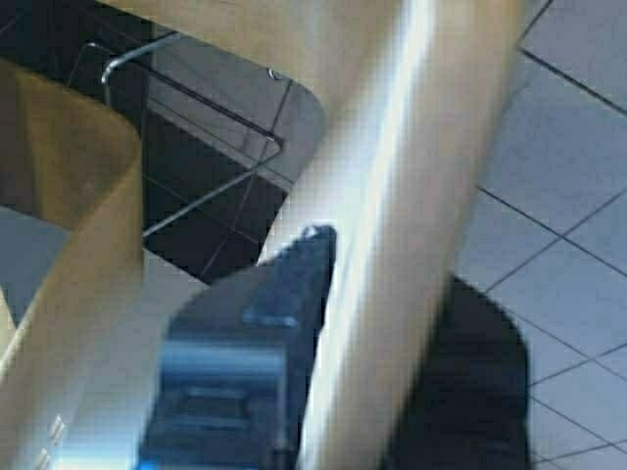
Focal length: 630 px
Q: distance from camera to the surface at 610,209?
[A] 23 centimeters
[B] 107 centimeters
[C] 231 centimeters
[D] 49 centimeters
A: [B]
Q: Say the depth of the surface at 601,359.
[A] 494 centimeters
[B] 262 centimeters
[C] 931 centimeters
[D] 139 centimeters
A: [D]
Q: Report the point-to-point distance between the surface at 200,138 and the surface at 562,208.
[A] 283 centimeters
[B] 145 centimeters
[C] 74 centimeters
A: [C]
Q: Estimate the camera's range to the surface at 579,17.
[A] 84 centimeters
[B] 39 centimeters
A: [A]
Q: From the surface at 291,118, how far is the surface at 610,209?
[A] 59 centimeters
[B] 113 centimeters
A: [A]
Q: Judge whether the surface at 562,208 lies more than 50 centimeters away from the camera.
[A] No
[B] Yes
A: [B]
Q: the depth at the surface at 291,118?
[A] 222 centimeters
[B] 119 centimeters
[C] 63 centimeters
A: [B]
